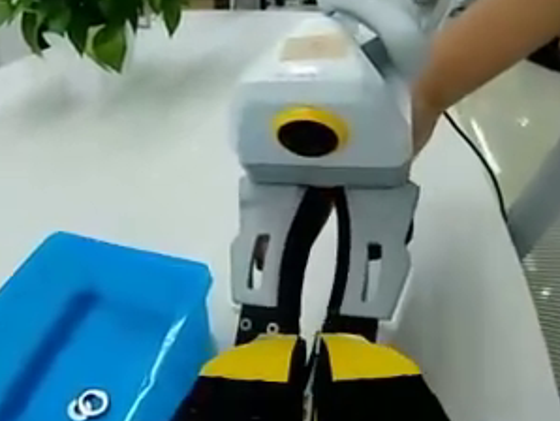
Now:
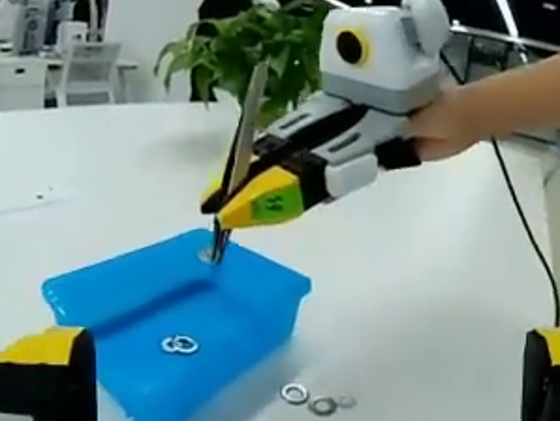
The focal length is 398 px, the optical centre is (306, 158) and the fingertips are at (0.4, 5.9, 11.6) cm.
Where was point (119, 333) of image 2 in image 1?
out of view
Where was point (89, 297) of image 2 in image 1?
out of view
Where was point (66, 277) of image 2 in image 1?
out of view
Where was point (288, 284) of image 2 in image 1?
[183, 278]
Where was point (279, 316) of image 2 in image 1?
[187, 322]
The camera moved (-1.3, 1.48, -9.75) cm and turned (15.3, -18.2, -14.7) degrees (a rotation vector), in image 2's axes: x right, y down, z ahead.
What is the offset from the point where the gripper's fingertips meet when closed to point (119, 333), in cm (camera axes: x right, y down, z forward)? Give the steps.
In image 1: out of view, so can't triangulate
Depth: about 25.3 cm
Right of the camera: about -14.0 cm
Down from the camera: about 13.1 cm
Offset = (right, down, depth) - fingertips = (-14.0, 13.1, 25.3) - (0.4, 5.9, 11.6) = (-14.4, 7.2, 13.7) cm
Would the fingertips close on that exact spot? no
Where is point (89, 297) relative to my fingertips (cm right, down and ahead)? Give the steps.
In image 1: out of view, so can't triangulate
Depth: about 24.6 cm
Right of the camera: about -15.9 cm
Down from the camera: about 10.2 cm
Offset = (right, down, depth) - fingertips = (-15.9, 10.2, 24.6) - (0.4, 5.9, 11.6) = (-16.3, 4.3, 13.0) cm
Would the fingertips close on that exact spot? no
